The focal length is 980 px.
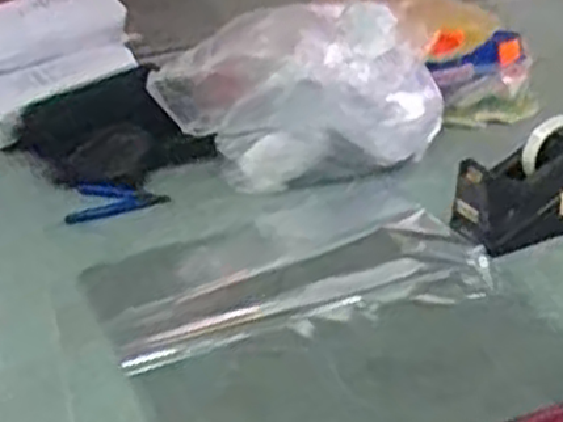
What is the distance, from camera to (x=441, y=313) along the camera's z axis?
97.8 cm

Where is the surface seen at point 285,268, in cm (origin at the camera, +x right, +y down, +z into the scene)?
(0.5, 6.2, 106.6)

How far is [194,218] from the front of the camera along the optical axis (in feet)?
4.05

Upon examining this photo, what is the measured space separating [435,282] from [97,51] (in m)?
0.94

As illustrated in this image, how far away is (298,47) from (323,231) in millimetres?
223

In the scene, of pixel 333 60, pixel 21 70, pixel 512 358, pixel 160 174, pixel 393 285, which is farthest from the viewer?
pixel 21 70

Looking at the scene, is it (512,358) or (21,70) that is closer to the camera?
(512,358)

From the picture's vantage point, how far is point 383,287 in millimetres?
1021

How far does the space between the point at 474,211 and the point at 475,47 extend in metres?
0.48

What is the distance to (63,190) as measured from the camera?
1.32 metres

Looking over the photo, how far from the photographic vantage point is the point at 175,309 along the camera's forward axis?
1041 millimetres

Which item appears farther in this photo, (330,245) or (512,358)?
(330,245)

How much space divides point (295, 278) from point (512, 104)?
1.902ft

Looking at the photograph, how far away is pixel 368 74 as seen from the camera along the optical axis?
122.0cm

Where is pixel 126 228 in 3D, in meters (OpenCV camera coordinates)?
(-0.193, 0.022, 1.241)

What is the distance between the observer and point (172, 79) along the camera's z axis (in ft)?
4.24

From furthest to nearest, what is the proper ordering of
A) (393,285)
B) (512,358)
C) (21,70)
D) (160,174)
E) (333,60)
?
(21,70)
(160,174)
(333,60)
(393,285)
(512,358)

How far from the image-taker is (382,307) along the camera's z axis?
0.99 m

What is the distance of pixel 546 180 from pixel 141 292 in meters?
0.46

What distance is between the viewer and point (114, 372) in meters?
0.97

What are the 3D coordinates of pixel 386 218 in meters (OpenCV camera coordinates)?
(0.127, 0.009, 1.175)

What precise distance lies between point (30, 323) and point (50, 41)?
0.74 metres
